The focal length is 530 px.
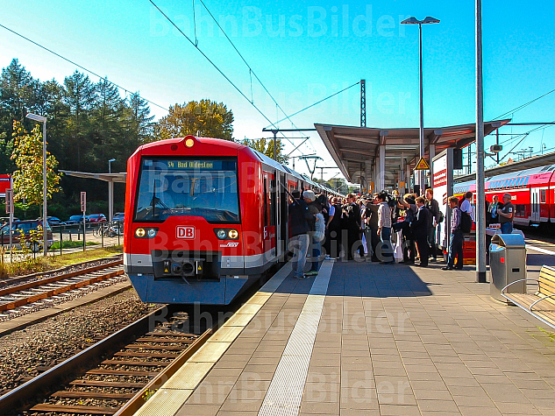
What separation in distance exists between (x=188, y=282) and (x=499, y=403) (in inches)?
204

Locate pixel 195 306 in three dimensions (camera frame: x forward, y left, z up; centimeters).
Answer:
(956, 148, -178)

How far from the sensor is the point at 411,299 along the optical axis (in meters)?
8.30

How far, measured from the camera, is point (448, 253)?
12.2 metres

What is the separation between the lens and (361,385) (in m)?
4.54

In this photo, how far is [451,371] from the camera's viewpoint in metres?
4.87

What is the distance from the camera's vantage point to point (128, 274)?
28.3 ft

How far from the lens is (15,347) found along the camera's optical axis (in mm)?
7121

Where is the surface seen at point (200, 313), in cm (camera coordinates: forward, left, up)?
(915, 133, -181)

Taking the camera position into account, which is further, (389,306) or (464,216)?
(464,216)

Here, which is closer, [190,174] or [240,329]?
[240,329]

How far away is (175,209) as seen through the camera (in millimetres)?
8498

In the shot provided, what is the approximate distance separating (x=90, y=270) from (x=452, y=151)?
10.1 metres

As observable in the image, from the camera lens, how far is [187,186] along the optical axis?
28.1 ft

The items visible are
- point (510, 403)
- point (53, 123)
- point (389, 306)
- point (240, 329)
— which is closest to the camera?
point (510, 403)

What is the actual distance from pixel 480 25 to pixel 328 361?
26.2 ft

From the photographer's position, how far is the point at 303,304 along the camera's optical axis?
801 centimetres

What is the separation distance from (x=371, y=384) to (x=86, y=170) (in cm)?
6048

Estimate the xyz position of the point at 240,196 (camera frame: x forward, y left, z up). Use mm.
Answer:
(8533, 592, 183)

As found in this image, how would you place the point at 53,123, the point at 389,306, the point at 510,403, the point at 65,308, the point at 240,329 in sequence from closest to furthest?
the point at 510,403
the point at 240,329
the point at 389,306
the point at 65,308
the point at 53,123

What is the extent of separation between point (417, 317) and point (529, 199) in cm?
2199

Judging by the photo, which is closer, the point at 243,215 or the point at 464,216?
the point at 243,215

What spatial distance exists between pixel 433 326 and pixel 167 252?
4.17 meters
